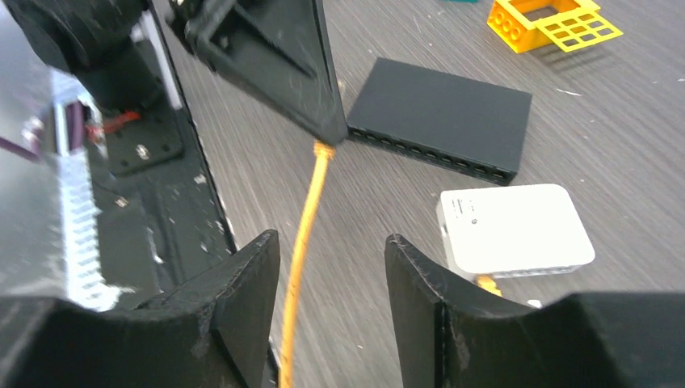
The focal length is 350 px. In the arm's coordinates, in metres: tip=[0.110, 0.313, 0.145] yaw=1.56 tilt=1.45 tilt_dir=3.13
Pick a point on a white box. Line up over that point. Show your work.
White box: at (514, 234)
Going straight down, the gripper lands at: (337, 318)
Error right in the image ≈ 0.134 m
Error up in the image ≈ 0.053 m
Image right, in the arm's axes = (cos(yaw), sin(yaw)) = (cos(1.56), sin(1.56)) = (0.011, 1.000)
Image up, in the arm's axes = (-sin(yaw), cos(yaw)) = (-1.000, 0.011)
Move = error right · image right + error up · image up = 0.134 · (0.011, 1.000) + 0.053 · (-1.000, 0.011) = (-0.052, 0.135) m
New position = tip + move = (0.110, 0.313) + (-0.052, 0.135) = (0.058, 0.448) m
Length of the move = √((-0.052)² + 0.135²) = 0.145 m
Lined up before the move (within 0.02 m)? 0.145 ≥ 0.02, so no
